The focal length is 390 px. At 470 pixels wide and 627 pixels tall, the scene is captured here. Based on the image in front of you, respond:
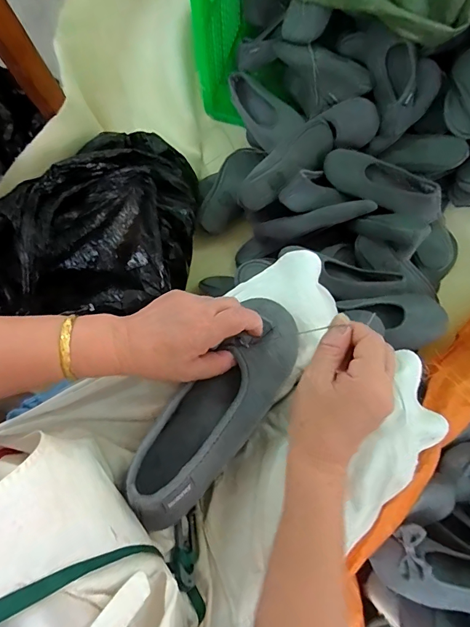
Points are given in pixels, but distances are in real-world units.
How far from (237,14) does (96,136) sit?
45.2 centimetres

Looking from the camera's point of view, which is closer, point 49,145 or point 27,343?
point 27,343

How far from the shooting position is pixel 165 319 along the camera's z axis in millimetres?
342

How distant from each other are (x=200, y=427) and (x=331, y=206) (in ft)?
1.753

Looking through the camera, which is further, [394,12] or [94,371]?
[394,12]

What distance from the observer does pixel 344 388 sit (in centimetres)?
29.6

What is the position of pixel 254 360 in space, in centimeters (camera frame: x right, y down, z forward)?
(1.9, 4.5, 37.4)

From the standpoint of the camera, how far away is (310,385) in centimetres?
30.9

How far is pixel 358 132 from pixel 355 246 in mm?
237

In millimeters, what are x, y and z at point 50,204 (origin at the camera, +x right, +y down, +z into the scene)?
(-303, -178, 634)

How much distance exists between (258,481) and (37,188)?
548mm

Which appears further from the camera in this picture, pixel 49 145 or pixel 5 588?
pixel 49 145

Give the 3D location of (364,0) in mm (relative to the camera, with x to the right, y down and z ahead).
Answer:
(241, -582, 722)

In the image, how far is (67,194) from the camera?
64.6 cm

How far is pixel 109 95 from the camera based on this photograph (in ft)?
2.907

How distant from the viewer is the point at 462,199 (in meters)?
0.856

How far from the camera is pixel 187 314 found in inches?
13.43

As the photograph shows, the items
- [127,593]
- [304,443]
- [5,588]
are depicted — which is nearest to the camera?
[5,588]

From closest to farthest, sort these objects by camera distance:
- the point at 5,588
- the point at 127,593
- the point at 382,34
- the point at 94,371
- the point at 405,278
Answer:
the point at 5,588, the point at 127,593, the point at 94,371, the point at 405,278, the point at 382,34

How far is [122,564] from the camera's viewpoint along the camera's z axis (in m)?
0.263

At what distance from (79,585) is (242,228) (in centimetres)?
76.0

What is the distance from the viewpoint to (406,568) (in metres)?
0.543

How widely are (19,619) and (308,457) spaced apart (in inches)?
7.84
